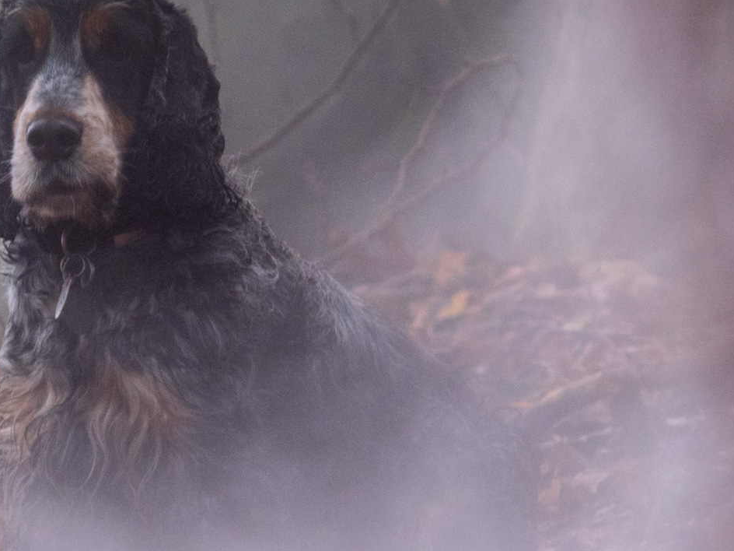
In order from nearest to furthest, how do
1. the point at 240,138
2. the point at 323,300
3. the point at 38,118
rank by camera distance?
the point at 38,118
the point at 323,300
the point at 240,138

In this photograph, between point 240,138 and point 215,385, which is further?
point 240,138

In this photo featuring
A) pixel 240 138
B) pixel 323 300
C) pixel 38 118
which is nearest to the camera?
pixel 38 118

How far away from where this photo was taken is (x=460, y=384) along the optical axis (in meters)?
3.93

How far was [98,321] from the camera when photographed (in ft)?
9.82

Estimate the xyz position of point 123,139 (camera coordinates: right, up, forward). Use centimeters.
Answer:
(-73, 40, 297)

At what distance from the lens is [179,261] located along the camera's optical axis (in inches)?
121

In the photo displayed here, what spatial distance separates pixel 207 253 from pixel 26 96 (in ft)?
2.35

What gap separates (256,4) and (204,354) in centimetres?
536

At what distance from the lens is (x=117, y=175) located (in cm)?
292

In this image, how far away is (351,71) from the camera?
771 cm

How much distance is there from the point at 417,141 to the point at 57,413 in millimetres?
4633

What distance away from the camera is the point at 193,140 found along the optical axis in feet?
10.2

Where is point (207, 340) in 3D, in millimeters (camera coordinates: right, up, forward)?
(-484, -197, 3003)

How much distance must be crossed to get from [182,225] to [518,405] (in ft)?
7.89

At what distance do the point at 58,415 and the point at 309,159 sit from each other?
4745mm

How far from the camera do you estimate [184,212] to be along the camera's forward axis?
121 inches

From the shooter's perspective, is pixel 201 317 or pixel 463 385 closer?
pixel 201 317

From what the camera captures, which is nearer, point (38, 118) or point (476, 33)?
point (38, 118)

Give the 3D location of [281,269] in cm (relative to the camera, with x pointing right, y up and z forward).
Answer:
(-29, 2, 331)

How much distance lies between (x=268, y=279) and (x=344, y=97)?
475 centimetres

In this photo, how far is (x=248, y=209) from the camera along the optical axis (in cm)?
340

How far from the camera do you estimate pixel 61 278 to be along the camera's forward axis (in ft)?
10.1
